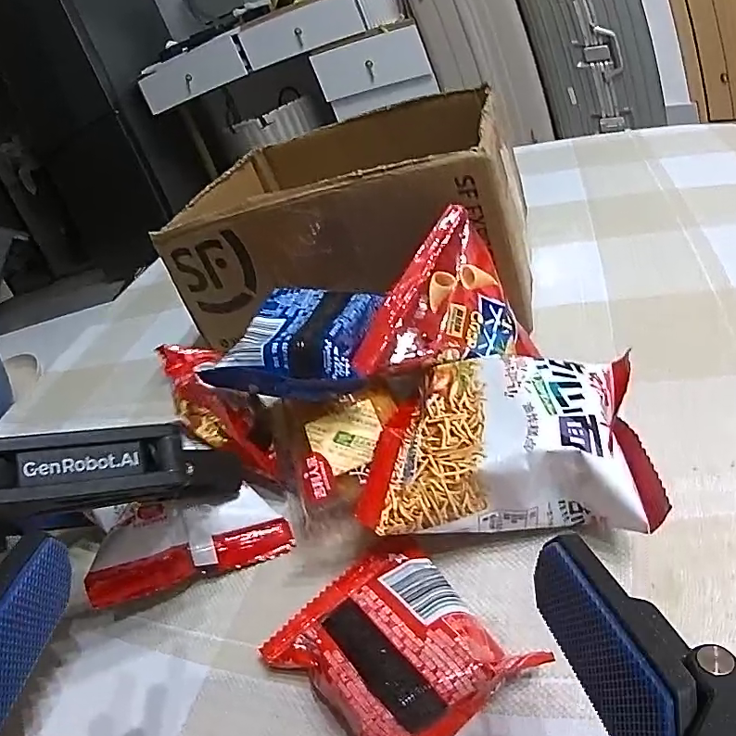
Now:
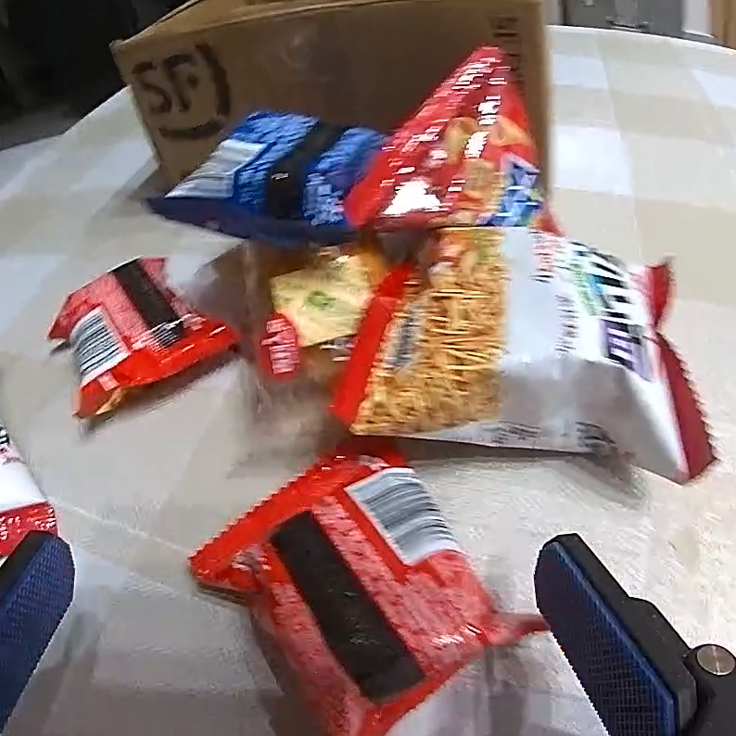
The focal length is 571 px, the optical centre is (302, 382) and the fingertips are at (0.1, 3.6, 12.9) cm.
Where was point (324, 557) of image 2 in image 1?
[362, 628]
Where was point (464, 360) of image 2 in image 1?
[454, 467]
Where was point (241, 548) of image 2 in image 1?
[299, 633]
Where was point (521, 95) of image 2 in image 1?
[486, 240]
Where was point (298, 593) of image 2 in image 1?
[343, 656]
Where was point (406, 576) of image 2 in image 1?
[426, 633]
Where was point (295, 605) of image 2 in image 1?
[342, 664]
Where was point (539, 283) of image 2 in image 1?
[508, 397]
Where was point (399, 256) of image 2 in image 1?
[405, 393]
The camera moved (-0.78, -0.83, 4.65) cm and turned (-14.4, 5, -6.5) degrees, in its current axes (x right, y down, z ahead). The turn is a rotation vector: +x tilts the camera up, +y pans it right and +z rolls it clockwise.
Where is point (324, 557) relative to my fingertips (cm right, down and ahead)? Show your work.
In image 1: (362, 628)
Lens distortion: too large to triangulate
Estimated depth ≈ 12.9 cm
Right of the camera = (x − centre x) × depth / focal length = (324 − 302) × 12.9 / 571 = 0.5 cm
Down from the camera = (y − centre y) × depth / focal length = (557 − 382) × 12.9 / 571 = 4.0 cm
From the fingertips = (right, down, depth) − fingertips = (0.5, 4.0, 12.9) − (0.1, 3.6, 12.9) = (0.4, 0.4, 0.0) cm
If I closed now, would that point be between the fingertips? yes
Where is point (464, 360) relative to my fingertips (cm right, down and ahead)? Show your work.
In image 1: (454, 467)
Lens distortion: small
With the camera's turn undone = (454, 467) rotated by (14.4, -5, 6.5) degrees = (398, 336)
Disparity in x = 398 − 464 = -66 px
Pixels from centre = 398 − 302 = 96 px
Depth = (focal length × move right − pixels from centre × move ahead) / disparity = (571 × (-0.78) − 96 × 4.65) / (-66) = (-445.38 − 446.4) / (-66) = -891.78 / (-66) = 13.5 cm
Right of the camera ≈ 4.0 cm
Down from the camera ≈ -0.6 cm
From the fingertips = (right, down, depth) − fingertips = (4.0, -0.6, 13.5) − (0.1, 3.6, 12.9) = (3.9, -4.2, 0.6) cm
If I closed now, would that point be between the fingertips? no
